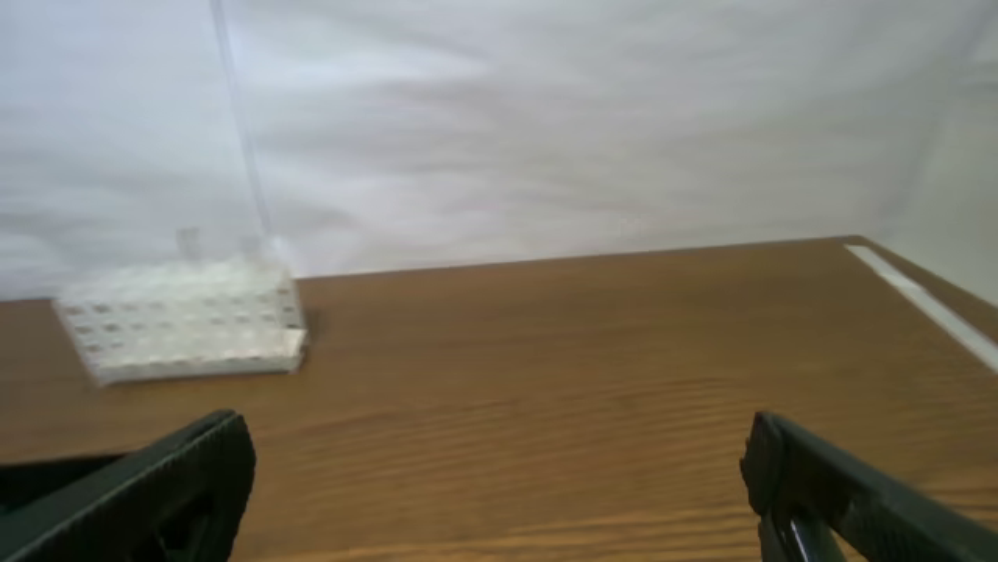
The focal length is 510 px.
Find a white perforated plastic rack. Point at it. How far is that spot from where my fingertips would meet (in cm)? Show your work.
Where the fingertips would meet: pixel (501, 437), depth ≈ 9.8 cm
White perforated plastic rack: pixel (189, 319), depth ≈ 43.2 cm
Ahead = object depth − fingertip depth = 43.2 − 9.8 = 33.4 cm
Right of the fingertips ≈ -26.5 cm
Down from the fingertips ≈ -0.1 cm
Total distance = √(ahead² + right² + down²) = √(33.4² + (-26.5)² + (-0.1)²) = 42.6 cm
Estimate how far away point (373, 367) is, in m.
0.465
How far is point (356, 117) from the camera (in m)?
0.549
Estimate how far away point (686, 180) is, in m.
0.620
